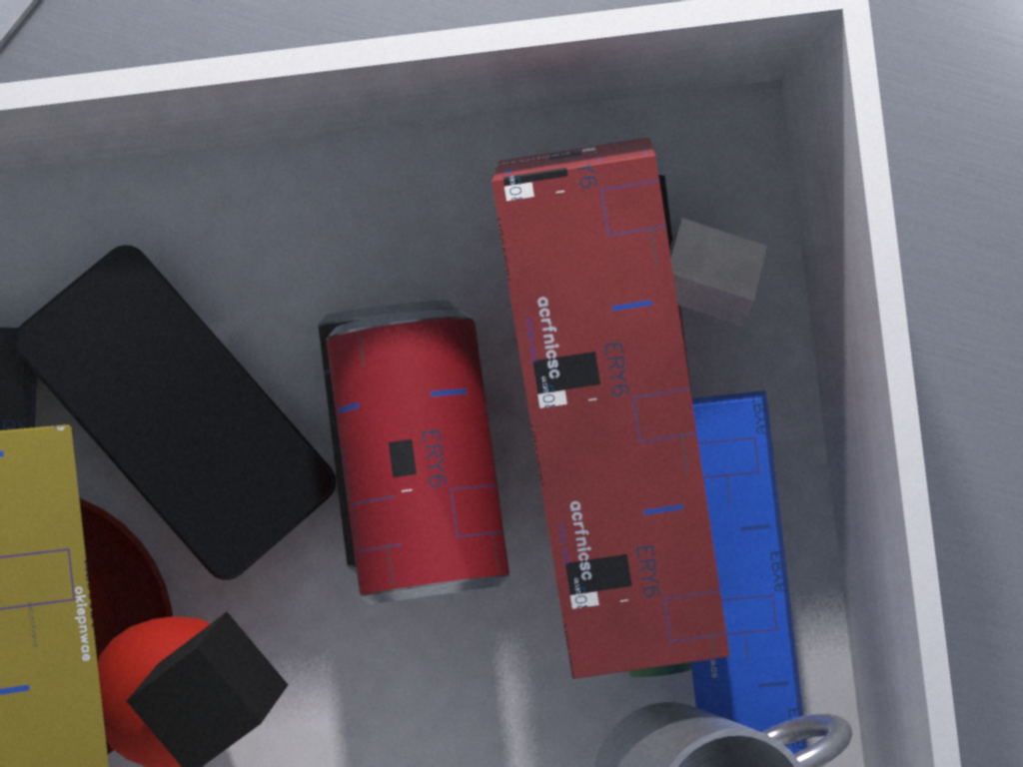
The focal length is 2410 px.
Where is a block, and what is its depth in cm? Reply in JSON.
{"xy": [208, 693], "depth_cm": 101.7}
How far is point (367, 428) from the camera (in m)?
1.035
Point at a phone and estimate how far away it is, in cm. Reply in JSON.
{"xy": [175, 411], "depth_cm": 113.2}
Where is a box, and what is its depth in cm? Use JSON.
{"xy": [610, 406], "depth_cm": 98.5}
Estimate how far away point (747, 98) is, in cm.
116.4
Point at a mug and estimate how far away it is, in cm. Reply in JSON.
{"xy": [694, 727], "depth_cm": 100.3}
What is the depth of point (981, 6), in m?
1.168
